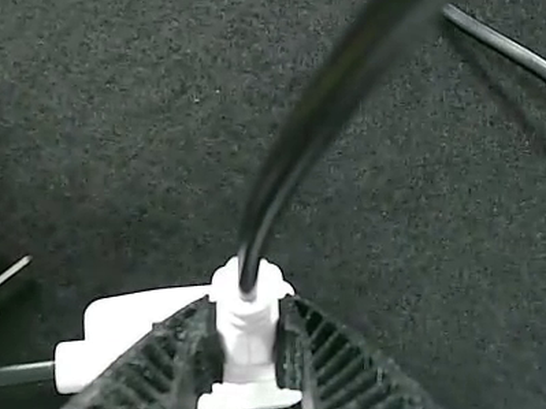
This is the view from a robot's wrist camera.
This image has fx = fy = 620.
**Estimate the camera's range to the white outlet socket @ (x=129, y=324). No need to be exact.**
Roughly 6 in

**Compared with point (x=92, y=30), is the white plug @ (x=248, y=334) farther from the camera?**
No

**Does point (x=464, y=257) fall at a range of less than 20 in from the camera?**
Yes

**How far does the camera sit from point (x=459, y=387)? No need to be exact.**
Roughly 6 in

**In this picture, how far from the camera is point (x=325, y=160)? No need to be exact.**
Roughly 7 in

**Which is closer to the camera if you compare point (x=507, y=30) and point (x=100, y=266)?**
Point (x=100, y=266)

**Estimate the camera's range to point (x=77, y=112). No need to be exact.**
Roughly 7 in

